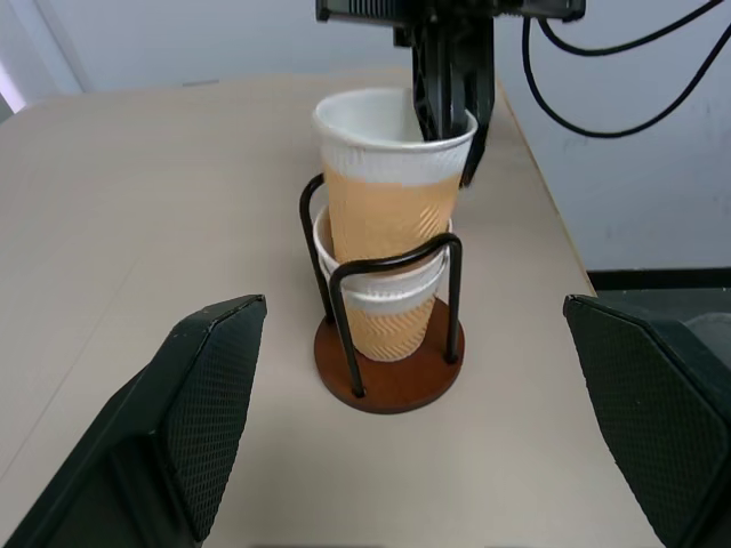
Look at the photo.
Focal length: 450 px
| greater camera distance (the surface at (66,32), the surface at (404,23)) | the surface at (66,32) |
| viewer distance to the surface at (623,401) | 8.0 cm |
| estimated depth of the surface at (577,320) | 9.9 cm |
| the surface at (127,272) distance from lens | 41.5 cm |
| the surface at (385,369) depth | 30.2 cm |
